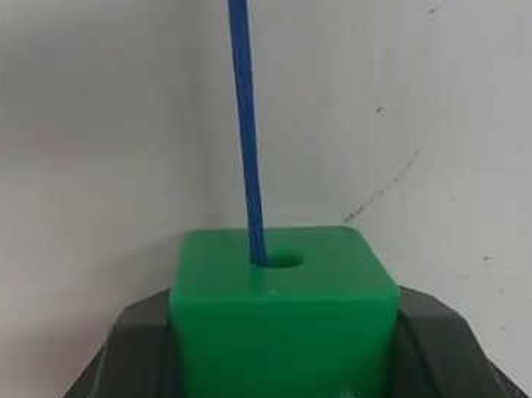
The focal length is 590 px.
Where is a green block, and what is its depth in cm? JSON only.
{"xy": [284, 342], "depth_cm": 7.7}
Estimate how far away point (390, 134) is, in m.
0.097
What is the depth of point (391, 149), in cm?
9.8
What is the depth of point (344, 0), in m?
0.090
